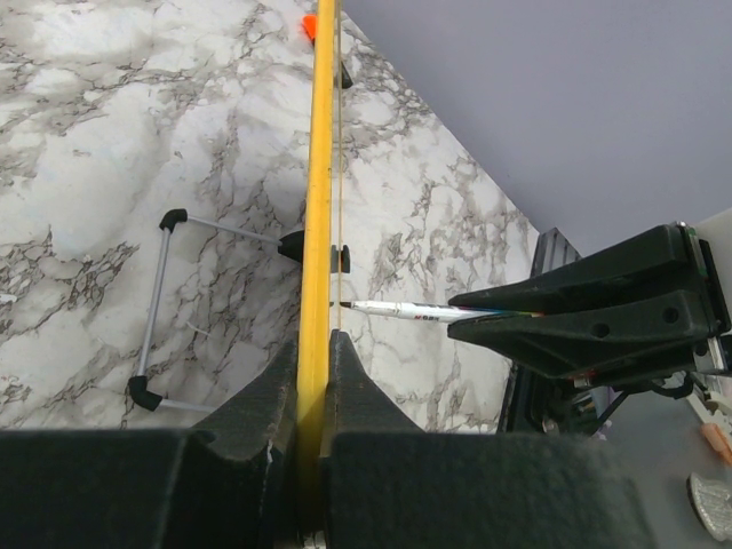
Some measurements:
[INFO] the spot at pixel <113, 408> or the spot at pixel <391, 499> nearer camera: the spot at pixel <391, 499>
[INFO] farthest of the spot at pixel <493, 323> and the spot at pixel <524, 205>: the spot at pixel <524, 205>
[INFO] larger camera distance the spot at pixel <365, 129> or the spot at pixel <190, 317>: the spot at pixel <365, 129>
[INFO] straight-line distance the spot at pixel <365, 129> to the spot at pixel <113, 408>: 454 millimeters
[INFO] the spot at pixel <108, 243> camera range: 339 millimeters
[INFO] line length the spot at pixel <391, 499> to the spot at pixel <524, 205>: 874 millimeters
